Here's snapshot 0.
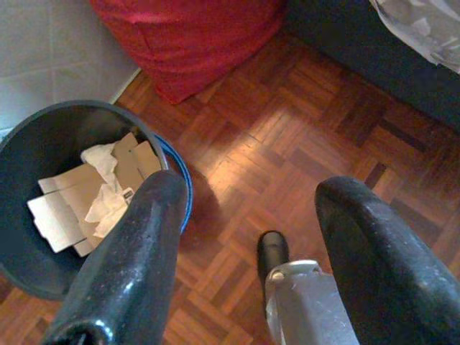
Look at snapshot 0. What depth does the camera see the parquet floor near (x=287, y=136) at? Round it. 0.69m
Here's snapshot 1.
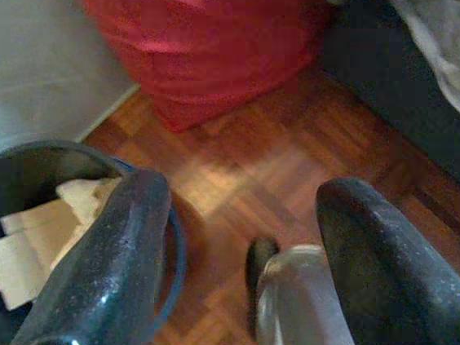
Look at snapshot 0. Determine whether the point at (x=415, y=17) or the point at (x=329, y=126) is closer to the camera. the point at (x=415, y=17)
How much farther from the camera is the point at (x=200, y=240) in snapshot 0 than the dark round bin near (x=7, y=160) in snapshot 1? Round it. 0.25m
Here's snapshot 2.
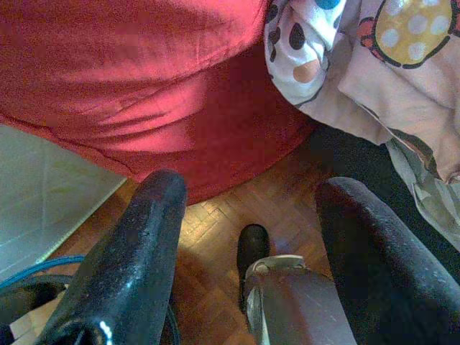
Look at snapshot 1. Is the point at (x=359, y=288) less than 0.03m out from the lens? no
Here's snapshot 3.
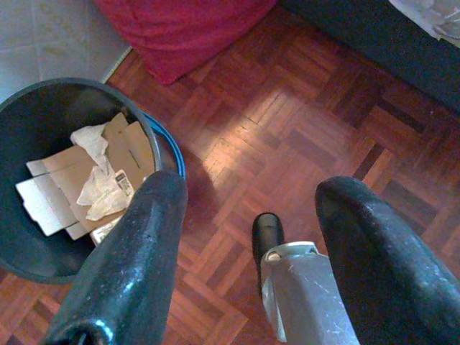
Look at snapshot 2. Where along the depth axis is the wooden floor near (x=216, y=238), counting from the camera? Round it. 0.66m
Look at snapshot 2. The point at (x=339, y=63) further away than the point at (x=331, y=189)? yes
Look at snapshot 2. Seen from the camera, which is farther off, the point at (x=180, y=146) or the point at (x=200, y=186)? the point at (x=200, y=186)
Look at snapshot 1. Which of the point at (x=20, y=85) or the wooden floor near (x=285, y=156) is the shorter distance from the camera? the point at (x=20, y=85)
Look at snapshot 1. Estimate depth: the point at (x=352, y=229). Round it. 0.08m
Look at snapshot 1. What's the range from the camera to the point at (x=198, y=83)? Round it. 0.58m
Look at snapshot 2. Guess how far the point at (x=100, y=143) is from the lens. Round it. 0.29m
